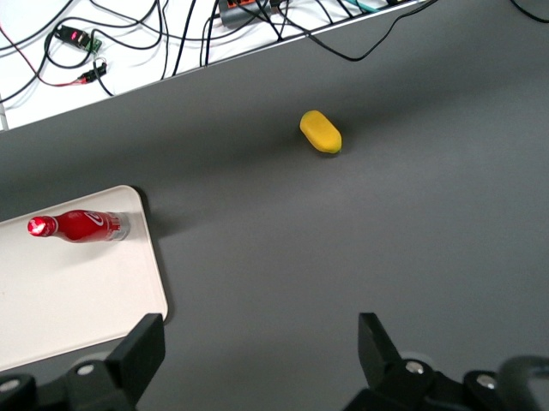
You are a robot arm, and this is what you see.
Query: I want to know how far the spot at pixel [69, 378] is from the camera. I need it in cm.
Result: 9.3 centimetres.
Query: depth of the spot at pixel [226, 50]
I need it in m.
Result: Approximately 0.630 metres.
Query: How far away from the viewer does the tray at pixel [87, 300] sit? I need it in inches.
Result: Roughly 23.9 inches from the viewpoint.
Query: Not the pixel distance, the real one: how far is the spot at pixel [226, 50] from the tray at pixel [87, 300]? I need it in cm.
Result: It comes to 53.7 centimetres.
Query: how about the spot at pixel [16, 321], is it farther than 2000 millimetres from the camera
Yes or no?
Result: no
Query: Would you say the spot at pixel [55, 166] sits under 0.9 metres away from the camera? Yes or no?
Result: yes
